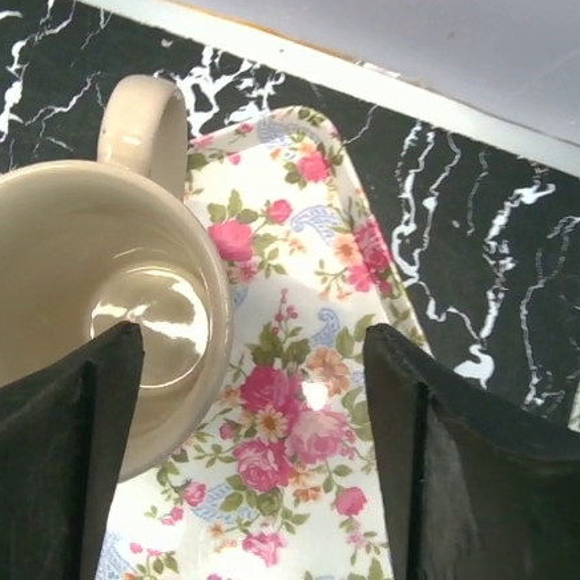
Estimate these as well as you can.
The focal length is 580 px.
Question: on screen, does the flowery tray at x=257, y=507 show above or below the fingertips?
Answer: below

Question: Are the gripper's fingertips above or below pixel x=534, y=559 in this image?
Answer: above

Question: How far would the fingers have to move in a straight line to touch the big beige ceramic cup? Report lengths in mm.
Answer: approx 102 mm

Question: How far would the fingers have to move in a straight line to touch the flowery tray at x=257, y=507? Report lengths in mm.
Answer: approx 175 mm

